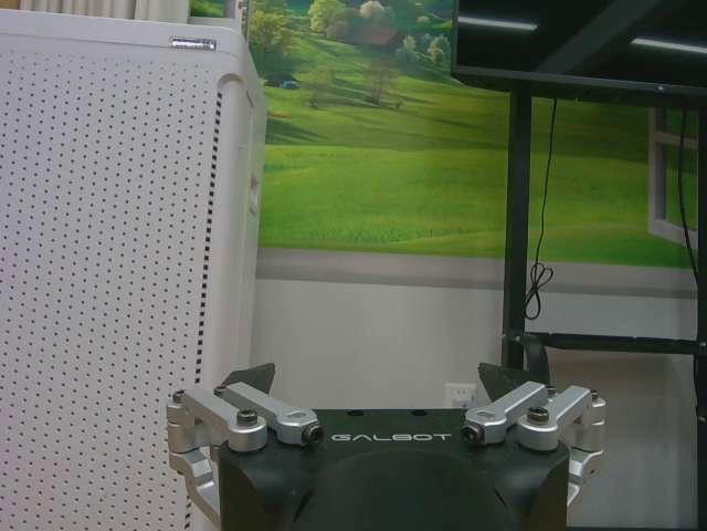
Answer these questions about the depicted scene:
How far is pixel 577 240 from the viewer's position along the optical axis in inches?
46.66

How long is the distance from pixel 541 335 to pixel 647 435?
427mm

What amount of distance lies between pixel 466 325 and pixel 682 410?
0.636 m

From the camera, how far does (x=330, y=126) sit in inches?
46.48

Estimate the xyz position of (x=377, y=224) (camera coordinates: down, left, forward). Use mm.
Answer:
(-129, -62, 1171)

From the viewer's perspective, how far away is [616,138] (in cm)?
120.1

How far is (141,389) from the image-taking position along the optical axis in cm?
62.6

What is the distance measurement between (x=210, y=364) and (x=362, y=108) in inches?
32.65

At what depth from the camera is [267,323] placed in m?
1.150

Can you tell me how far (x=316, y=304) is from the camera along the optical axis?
115.7cm

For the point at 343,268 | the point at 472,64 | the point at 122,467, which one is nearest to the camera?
the point at 122,467

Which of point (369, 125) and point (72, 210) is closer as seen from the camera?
point (72, 210)

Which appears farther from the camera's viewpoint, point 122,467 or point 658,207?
point 658,207

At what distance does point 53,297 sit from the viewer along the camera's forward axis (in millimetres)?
628

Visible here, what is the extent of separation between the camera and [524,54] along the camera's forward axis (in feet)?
3.089

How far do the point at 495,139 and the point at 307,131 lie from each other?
1.687ft

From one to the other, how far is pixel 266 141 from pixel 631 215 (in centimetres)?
102.0

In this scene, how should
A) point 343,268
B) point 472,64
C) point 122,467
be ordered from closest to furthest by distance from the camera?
point 122,467 → point 472,64 → point 343,268

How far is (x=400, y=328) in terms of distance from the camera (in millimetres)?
1161

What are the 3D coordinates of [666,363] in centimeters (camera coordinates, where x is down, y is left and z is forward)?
(24.8, -85.0, 117.4)

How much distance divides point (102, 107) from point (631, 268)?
4.204 feet

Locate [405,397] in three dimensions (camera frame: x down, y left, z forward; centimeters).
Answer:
(33.2, -13.7, 115.3)

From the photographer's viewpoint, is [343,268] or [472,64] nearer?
[472,64]
